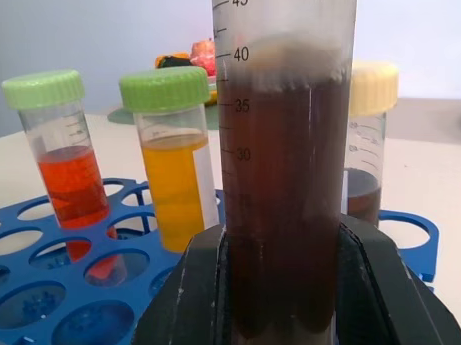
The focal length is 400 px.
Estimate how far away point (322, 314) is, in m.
0.088
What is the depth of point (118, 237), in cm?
21.2
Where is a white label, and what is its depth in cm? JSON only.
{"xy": [201, 155], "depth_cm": 16.2}
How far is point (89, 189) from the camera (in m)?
0.204
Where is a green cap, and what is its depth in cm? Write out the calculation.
Pixel: (48, 89)
Endpoints: (5, 96), (82, 83)
Span in the image = √((82 - 5)² + (96 - 83)²) = 78 px
Real span ≈ 3.4 cm
Distance from the camera = focal length · real span / span in the image = 400 · 3.4 / 78 = 17.4 cm
